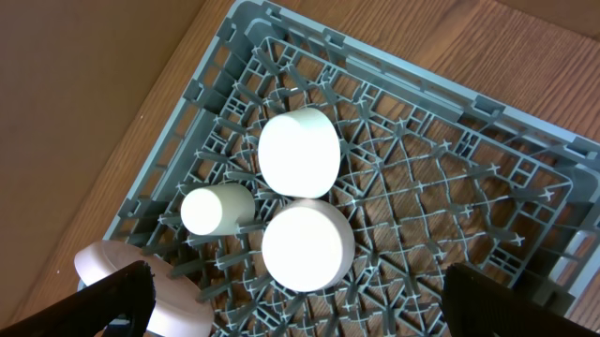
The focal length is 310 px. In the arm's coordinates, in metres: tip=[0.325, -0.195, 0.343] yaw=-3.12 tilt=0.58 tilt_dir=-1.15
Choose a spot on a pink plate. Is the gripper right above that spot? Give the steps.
Pink plate: pixel (183, 314)
Going straight down, the gripper lands at: (358, 216)
Offset right in the picture ≈ -0.177 m
Offset up in the picture ≈ -0.100 m
Picture right, in the arm's axes = (cos(yaw), sin(yaw)) = (cos(-3.12), sin(-3.12)) = (-1.000, -0.022)
Picture up, in the arm's axes = (-sin(yaw), cos(yaw)) = (0.022, -1.000)
Move = offset right × picture right + offset up × picture up = -0.177 × (-1.000, -0.022) + (-0.100) × (0.022, -1.000) = (0.175, 0.104) m
Goal = tip + move = (0.325, -0.195) + (0.175, 0.104) = (0.500, -0.091) m
Length of the move = √(0.175² + 0.104²) = 0.204 m
Lined up (within 0.02 m)? 0.204 ≥ 0.02, so no
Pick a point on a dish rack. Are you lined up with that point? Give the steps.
Dish rack: pixel (441, 215)
Going straight down, the gripper lands at: (358, 216)
Offset right in the picture ≈ 0.106 m
Offset up in the picture ≈ 0.003 m
Picture right, in the arm's axes = (cos(yaw), sin(yaw)) = (cos(-3.12), sin(-3.12)) = (-1.000, -0.022)
Picture up, in the arm's axes = (-sin(yaw), cos(yaw)) = (0.022, -1.000)
Move = offset right × picture right + offset up × picture up = 0.106 × (-1.000, -0.022) + 0.003 × (0.022, -1.000) = (-0.106, -0.005) m
Goal = tip + move = (0.325, -0.195) + (-0.106, -0.005) = (0.219, -0.200) m
Length of the move = √((-0.106)² + (-0.005)²) = 0.106 m
Lined up (within 0.02 m)? 0.106 ≥ 0.02, so no
